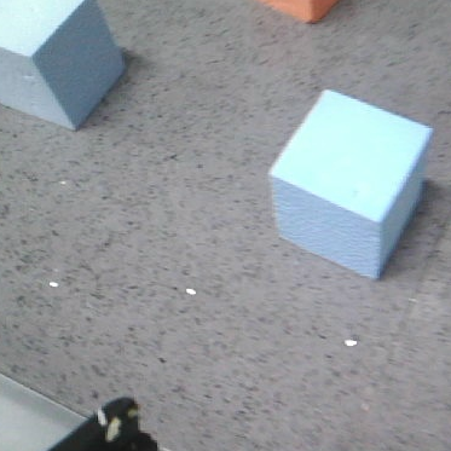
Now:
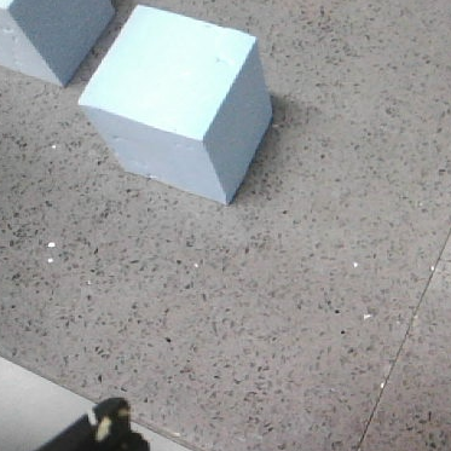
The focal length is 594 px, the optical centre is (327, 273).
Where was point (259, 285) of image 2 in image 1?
[250, 311]
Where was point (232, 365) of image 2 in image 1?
[222, 385]
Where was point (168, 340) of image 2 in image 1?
[162, 360]
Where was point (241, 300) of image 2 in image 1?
[232, 325]
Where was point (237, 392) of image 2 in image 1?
[227, 411]
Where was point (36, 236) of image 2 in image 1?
[42, 262]
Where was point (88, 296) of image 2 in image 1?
[88, 318]
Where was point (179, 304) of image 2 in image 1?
[174, 327]
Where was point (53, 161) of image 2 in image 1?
[61, 195]
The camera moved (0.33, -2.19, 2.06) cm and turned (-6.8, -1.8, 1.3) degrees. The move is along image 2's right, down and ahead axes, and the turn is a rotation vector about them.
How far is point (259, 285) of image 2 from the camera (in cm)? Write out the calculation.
In image 1: (250, 311)
Lens distortion: small
Corrected for the turn = (250, 311) rotated by (6.8, 1.8, -1.3) degrees = (269, 242)
Disparity in y = 242 - 285 = -43 px
Pixels from centre = 242 - 273 = -31 px
Depth = (focal length × move down - pixels from centre × move ahead) / disparity = (594 × (-2.19) - (-31) × 2.06) / (-43) = (-1300.86 - (-63.86)) / (-43) = -1237 / (-43) = 28.8 cm
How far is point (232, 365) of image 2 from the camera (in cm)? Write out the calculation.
In image 1: (222, 385)
Lens distortion: small
Corrected for the turn = (222, 385) rotated by (6.8, 1.8, -1.3) degrees = (244, 315)
Disparity in y = 315 - 365 = -50 px
Pixels from centre = 315 - 273 = 42 px
Depth = (focal length × move down - pixels from centre × move ahead) / disparity = (594 × (-2.19) - 42 × 2.06) / (-50) = (-1300.86 - 86.52) / (-50) = -1387.38 / (-50) = 27.7 cm
